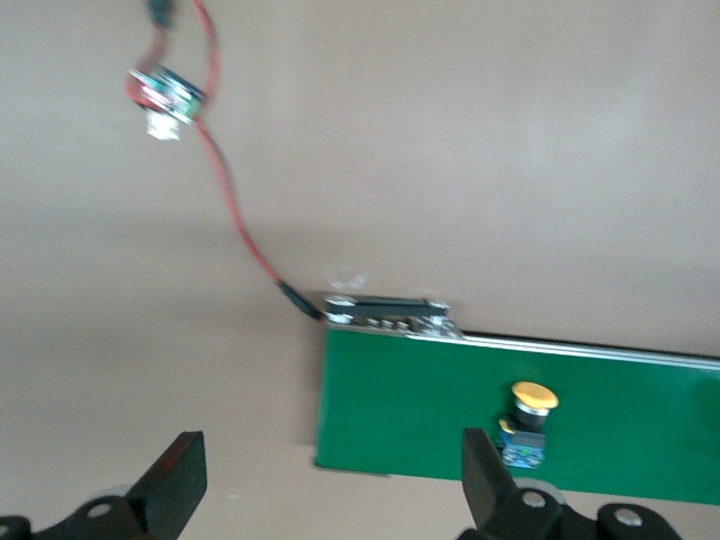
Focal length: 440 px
### Tell me how far into the scene the spot at pixel (180, 208) sits, measured from the camera.
about 462 millimeters

### Tell me how far into the scene the spot at pixel (262, 426) sits, measured from the camera.
about 512 millimeters

### Tell me how far into the scene the spot at pixel (568, 107) sits, measured from the camera.
about 439 millimeters

### Tell me how far into the scene the spot at pixel (196, 262) sits, measured from the camera.
about 473 millimeters

### Tell me how far into the scene the spot at pixel (430, 61) sits, measured from the camera.
about 431 millimeters

### Tell me how far into the scene the spot at pixel (199, 352) sits, measured from the camera.
about 494 millimeters

### What's the 3D distance the spot at pixel (430, 61) to the spot at pixel (568, 107)?
about 148 millimeters

### How far is it from the spot at pixel (180, 208) over to the spot at pixel (196, 262)?
about 60 millimeters

